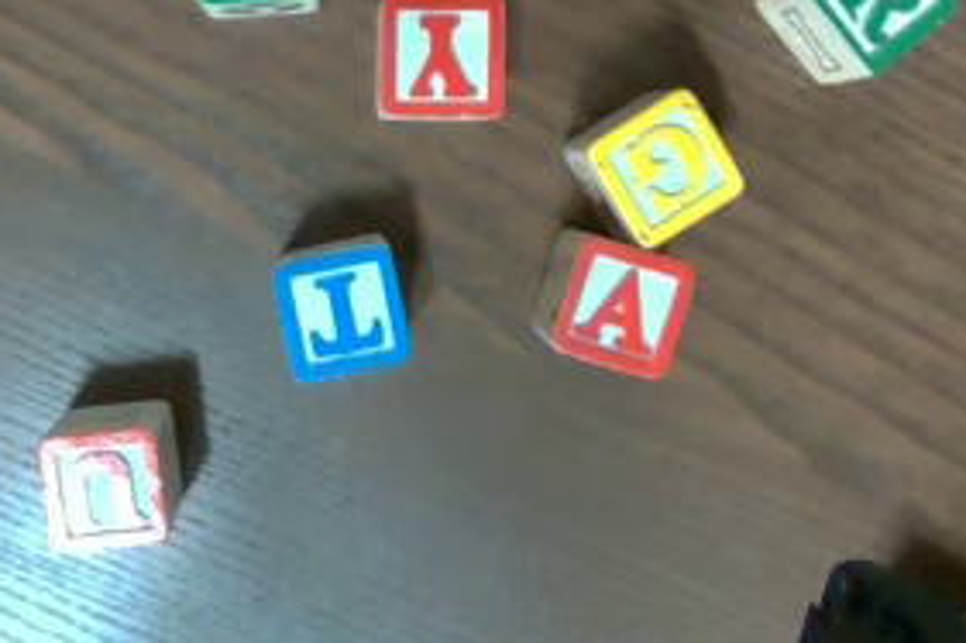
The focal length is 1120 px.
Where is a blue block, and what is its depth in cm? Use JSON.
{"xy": [342, 304], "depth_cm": 27.8}
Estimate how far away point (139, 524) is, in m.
0.282
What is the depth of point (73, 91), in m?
0.304
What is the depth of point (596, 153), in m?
0.276
